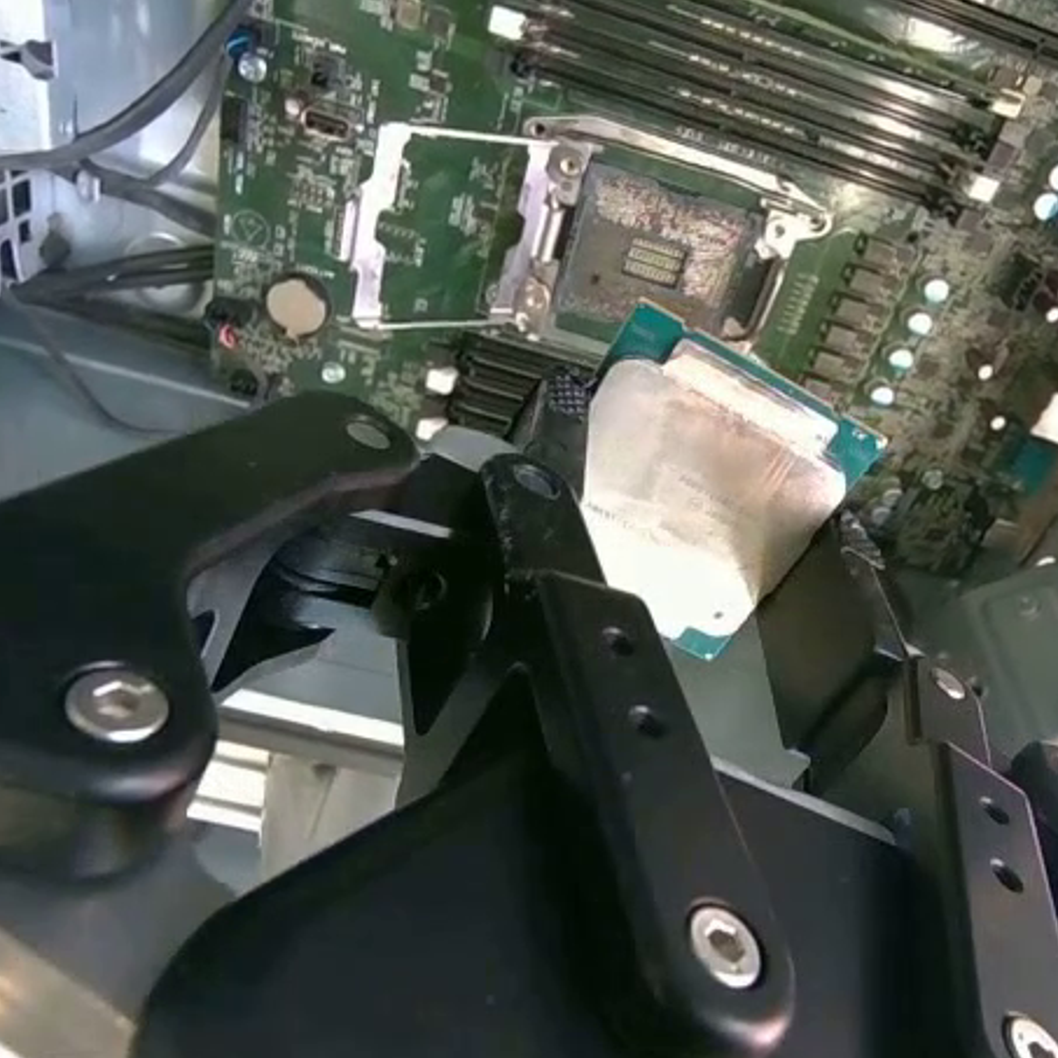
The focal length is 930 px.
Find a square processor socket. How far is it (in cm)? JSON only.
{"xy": [664, 244], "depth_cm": 30.5}
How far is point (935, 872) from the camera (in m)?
0.082
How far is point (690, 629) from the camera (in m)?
0.160
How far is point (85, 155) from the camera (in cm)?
23.3
